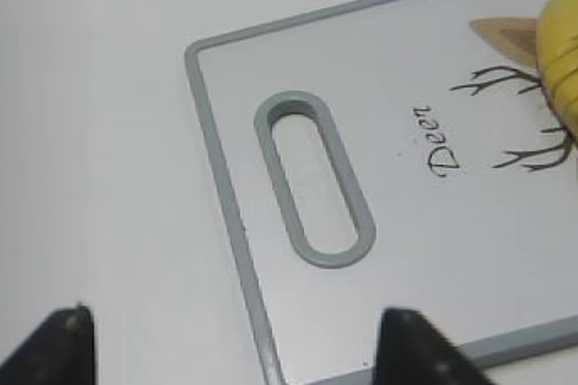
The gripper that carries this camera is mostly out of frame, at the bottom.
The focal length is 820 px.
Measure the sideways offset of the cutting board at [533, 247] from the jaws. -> 5.3 inches right
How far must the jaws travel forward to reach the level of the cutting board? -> 8.9 inches
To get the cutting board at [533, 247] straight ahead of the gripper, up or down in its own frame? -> down
